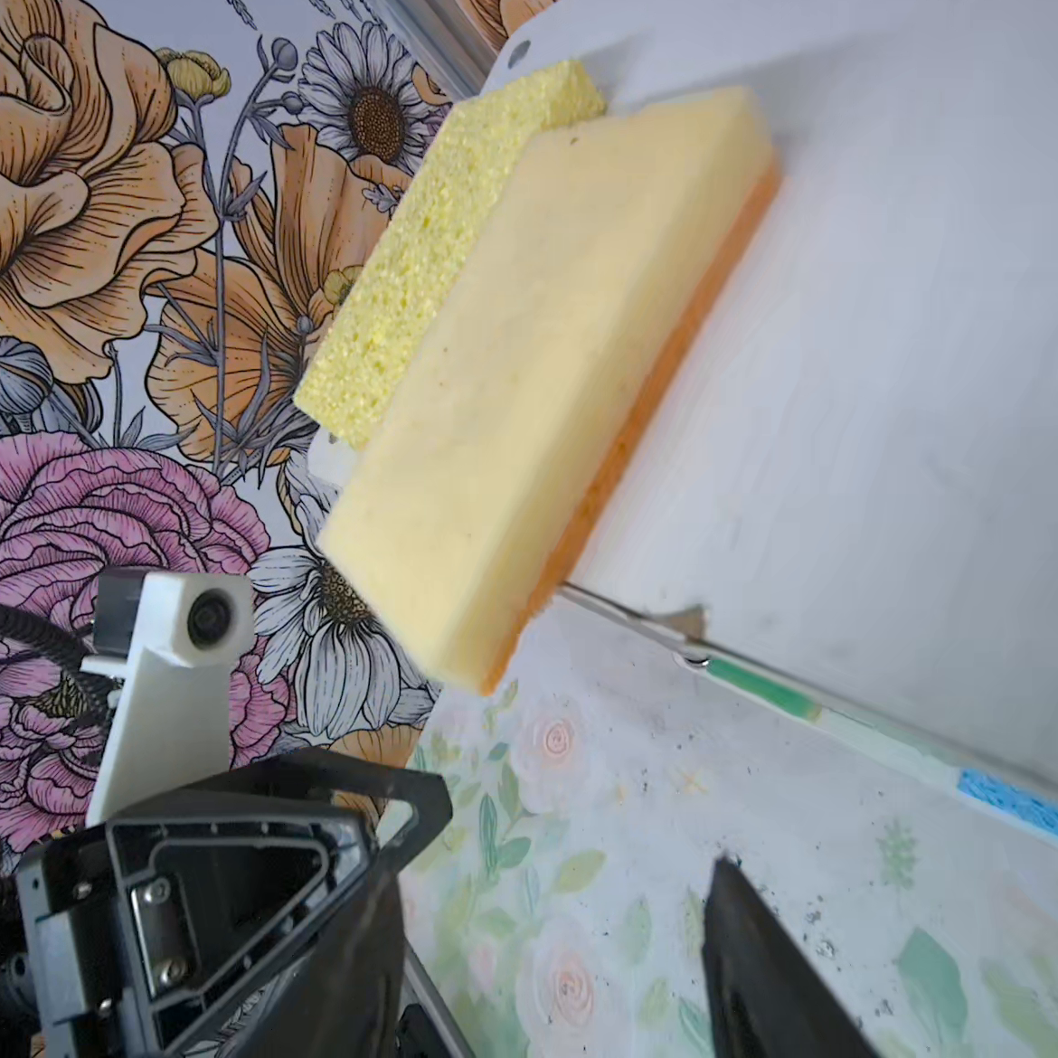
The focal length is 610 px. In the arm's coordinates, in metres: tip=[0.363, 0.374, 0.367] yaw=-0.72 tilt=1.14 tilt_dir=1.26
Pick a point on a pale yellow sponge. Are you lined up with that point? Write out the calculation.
Pale yellow sponge: pixel (409, 276)
Going straight down, the gripper lands at: (968, 910)
Offset right in the picture: about -0.048 m
Offset up in the picture: about 0.165 m
Picture right, in the arm's axes = (cos(yaw), sin(yaw)) = (cos(-0.72), sin(-0.72)) = (0.752, -0.659)
Picture up, in the arm's axes = (-sin(yaw), cos(yaw)) = (0.659, 0.752)
Move = offset right * picture right + offset up * picture up = -0.048 * (0.752, -0.659) + 0.165 * (0.659, 0.752) = (0.073, 0.156) m
Goal = tip + move = (0.363, 0.374) + (0.073, 0.156) = (0.436, 0.530) m
Length of the move = sqrt(0.073^2 + 0.156^2) = 0.172 m
Lined up (within 0.02 m)? 0.172 >= 0.02, so no
